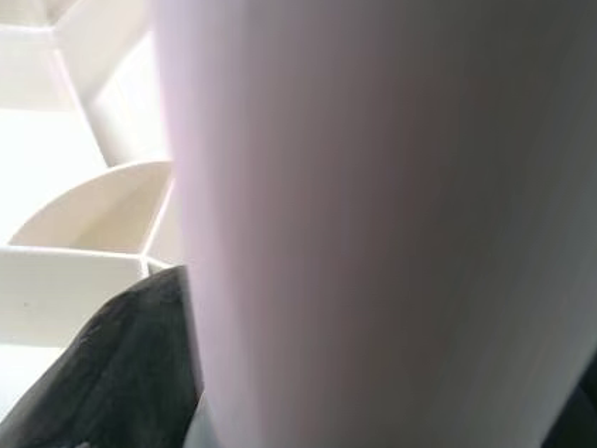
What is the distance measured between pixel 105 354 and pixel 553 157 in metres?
0.05

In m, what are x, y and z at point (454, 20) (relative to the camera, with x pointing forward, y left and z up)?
(0.041, -0.011, 0.015)

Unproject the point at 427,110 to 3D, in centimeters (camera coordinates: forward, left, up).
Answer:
(4.4, -1.0, 0.9)

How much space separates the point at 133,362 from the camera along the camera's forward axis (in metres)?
0.07

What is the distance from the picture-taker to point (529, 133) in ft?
0.15

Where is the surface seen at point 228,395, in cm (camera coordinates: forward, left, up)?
(6.5, 0.8, -1.9)

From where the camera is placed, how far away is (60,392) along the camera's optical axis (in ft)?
0.20

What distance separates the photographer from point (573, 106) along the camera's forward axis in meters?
0.04

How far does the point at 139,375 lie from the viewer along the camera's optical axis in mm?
66

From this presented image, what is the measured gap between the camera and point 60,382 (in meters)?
0.06

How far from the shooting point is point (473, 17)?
4.1 centimetres

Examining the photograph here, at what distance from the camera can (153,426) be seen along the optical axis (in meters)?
0.07

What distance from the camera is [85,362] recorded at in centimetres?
6.5
